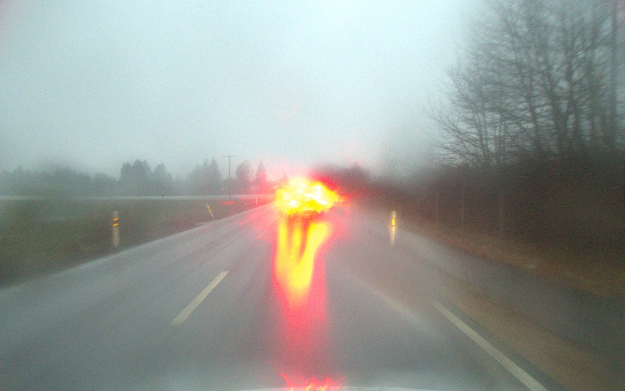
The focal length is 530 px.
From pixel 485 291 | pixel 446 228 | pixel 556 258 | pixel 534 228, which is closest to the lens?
pixel 485 291

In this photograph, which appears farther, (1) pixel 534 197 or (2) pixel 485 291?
(1) pixel 534 197

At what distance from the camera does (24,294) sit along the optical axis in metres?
8.79

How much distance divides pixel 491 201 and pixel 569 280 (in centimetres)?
1242

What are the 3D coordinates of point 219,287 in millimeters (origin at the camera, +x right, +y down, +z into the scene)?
(-1628, 1494, 8693)

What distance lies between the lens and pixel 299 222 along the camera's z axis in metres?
22.5

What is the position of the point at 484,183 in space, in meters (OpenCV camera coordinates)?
(7.45, -0.39, 23.41)

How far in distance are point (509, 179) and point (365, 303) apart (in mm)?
18475

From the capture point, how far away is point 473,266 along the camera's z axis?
1286 cm

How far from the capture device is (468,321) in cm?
649

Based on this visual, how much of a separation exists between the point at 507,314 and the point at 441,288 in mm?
1811

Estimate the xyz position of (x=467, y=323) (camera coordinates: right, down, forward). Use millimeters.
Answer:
(1829, 1518, 6402)

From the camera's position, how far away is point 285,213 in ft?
73.9

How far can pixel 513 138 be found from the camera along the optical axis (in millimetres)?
18140

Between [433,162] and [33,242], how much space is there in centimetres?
2315

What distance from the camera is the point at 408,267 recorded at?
1187 centimetres

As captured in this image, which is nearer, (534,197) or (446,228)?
(534,197)

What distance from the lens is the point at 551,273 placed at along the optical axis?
1205cm

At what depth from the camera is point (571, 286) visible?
35.1 feet

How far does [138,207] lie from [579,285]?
23.1 m

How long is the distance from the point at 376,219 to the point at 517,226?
23.5 ft

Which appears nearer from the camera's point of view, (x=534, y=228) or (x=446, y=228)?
(x=534, y=228)

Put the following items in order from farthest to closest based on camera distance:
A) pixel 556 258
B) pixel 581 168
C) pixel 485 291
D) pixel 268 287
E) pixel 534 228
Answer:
pixel 534 228 → pixel 581 168 → pixel 556 258 → pixel 485 291 → pixel 268 287
